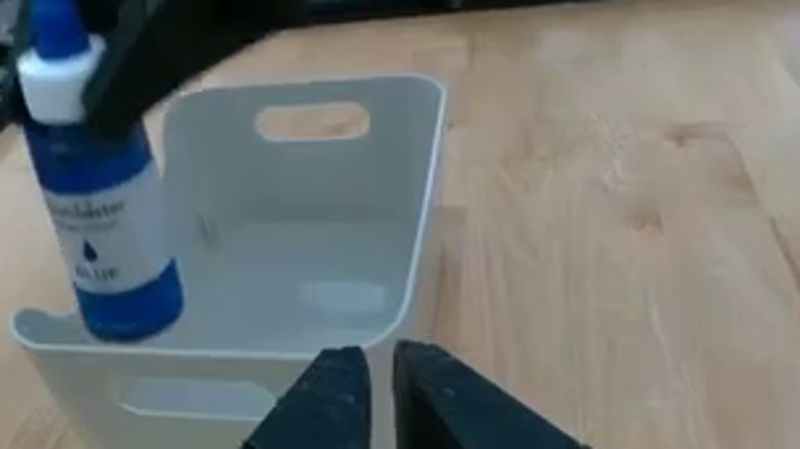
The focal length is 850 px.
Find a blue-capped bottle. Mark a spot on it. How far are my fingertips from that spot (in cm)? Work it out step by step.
Where the fingertips would meet: at (371, 367), depth: about 11.0 cm
Blue-capped bottle: at (95, 169), depth: about 24.9 cm
Forward = object depth - fingertip depth = 24.9 - 11.0 = 13.9 cm
Right of the fingertips: about -6.8 cm
Down from the fingertips: about -3.4 cm
Total distance = sqrt(forward^2 + right^2 + down^2) = sqrt(13.9^2 + (-6.8)^2 + (-3.4)^2) = 15.8 cm
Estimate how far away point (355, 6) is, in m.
0.73
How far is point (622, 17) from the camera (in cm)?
64.5
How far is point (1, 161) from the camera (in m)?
0.62
